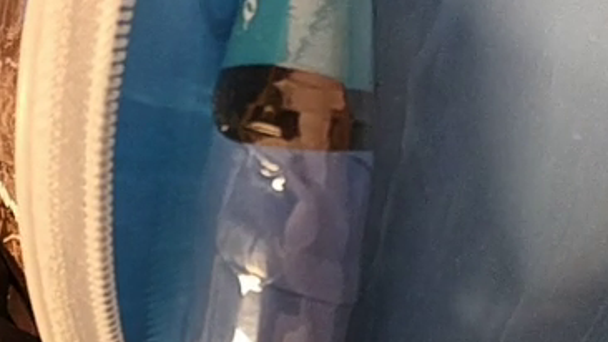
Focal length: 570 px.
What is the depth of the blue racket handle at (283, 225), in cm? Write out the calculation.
Real size ≈ 2.0 cm
Edge pixels: (218, 217), (364, 235)
Apparent size = sqrt((364 - 218)^2 + (235 - 217)^2) = 147 px
Distance from the camera = focal length * real size / apparent size = 570 * 2.0 / 147 = 7.8 cm
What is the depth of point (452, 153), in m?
0.111
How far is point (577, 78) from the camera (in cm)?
9.0
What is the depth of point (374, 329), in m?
0.127
